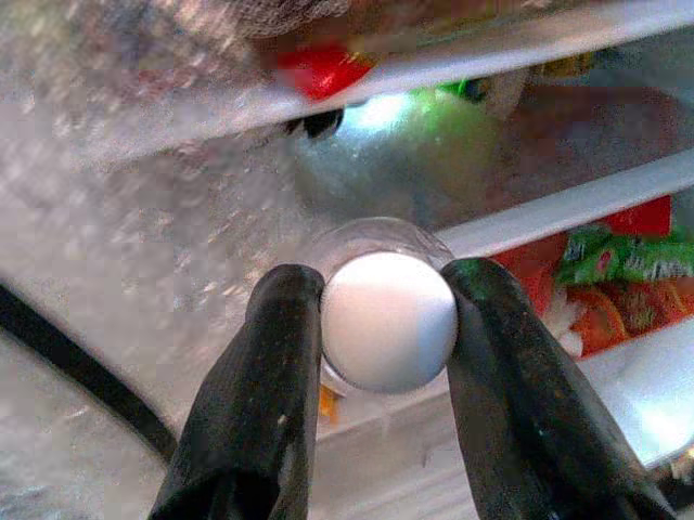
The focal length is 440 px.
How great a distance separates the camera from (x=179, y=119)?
0.15 m

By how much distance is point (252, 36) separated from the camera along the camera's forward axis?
15.8 cm

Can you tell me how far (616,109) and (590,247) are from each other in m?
0.15

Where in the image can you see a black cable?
[66,351]

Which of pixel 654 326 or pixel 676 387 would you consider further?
pixel 676 387

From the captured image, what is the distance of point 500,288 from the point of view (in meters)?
0.08

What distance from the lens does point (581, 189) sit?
1.281 ft

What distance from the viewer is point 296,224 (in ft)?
0.65

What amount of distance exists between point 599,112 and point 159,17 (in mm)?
485

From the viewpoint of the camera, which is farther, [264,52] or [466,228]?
[466,228]

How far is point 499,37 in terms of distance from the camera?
7.76 inches

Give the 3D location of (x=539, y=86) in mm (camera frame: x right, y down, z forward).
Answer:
(226, -208, 528)

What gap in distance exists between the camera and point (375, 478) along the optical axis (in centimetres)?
63.5

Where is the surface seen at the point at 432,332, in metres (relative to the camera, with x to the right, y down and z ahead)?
(0.016, 0.014, 0.087)

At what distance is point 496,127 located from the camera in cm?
48.3

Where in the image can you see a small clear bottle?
[387, 315]

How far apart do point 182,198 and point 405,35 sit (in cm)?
10.7

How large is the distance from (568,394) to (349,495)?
66.1 centimetres

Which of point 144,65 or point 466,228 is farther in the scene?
point 466,228
